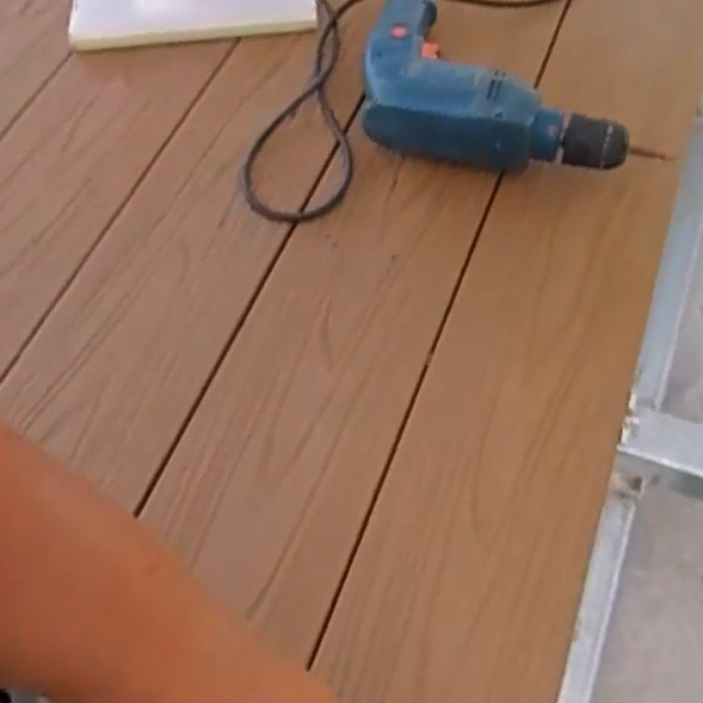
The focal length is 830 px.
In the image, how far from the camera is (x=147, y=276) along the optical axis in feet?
2.15

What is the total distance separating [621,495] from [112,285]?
416 millimetres

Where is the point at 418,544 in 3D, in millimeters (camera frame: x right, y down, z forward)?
(42, 121, 523)

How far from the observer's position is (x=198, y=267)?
65.7cm

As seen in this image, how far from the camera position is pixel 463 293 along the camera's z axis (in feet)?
2.03

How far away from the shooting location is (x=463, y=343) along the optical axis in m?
0.60

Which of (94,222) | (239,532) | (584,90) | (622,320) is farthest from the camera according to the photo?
(584,90)

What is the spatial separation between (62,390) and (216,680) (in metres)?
0.32

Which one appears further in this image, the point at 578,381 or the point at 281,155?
the point at 281,155

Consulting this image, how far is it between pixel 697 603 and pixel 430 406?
0.897ft

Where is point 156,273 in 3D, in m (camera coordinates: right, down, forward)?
(-0.151, -0.061, 0.655)

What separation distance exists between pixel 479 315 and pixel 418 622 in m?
0.22

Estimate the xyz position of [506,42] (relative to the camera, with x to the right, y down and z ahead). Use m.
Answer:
(0.144, -0.287, 0.750)

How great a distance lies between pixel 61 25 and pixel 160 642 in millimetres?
676

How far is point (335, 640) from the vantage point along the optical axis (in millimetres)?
497

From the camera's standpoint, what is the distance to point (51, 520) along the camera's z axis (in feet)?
1.02

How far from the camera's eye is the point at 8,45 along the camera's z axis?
822 millimetres

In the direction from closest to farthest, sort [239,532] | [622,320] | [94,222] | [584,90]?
1. [239,532]
2. [622,320]
3. [94,222]
4. [584,90]

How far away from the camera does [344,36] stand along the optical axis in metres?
0.76

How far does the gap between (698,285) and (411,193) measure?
12.55 inches

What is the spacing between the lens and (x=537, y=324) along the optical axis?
603 mm

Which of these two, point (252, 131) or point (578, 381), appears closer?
point (578, 381)

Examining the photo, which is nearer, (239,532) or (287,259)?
(239,532)
